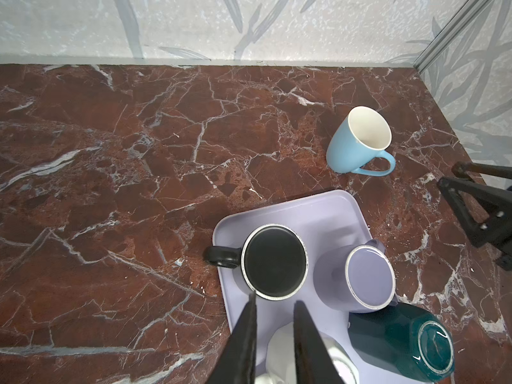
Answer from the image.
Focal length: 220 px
### Exercise: find the lateral displacement from the fingertips to the light blue mug near [371, 133].
For the fingers to line up with the light blue mug near [371, 133], the hand should shift 177 mm right.

### Operator question: is the teal handle near [382, 154] to the gripper's left in this view?
No.

### In this picture, how far from the camera is the light blue mug near [371, 133]?
In this image, the depth of the light blue mug near [371, 133] is roughly 397 mm.

### How much more forward travel do the fingers need to be level with the teal handle near [382, 154]?
The approach-axis offset between the TCP and the teal handle near [382, 154] is 288 mm.

